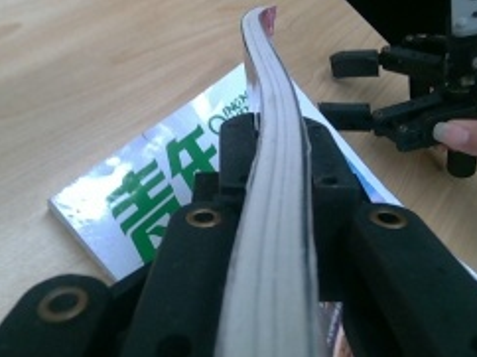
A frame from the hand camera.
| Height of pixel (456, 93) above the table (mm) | 90 |
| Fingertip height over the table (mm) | 154 |
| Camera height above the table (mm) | 242 |
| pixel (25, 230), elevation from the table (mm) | 0 |
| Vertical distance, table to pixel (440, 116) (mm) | 81 |
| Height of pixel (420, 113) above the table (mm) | 69 |
